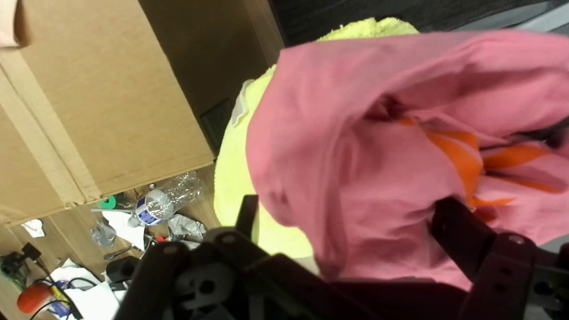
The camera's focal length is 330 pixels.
Sorting the image centre and the large brown rectangular cardboard box @ column 101, row 134 by x descending, which comes first, the object or the centre? Format: JSON
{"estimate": "the centre"}

If you were aiming the camera, would you swing it left or right to put the plastic bottle @ column 169, row 197 dead centre? Format: JSON
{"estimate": "left"}

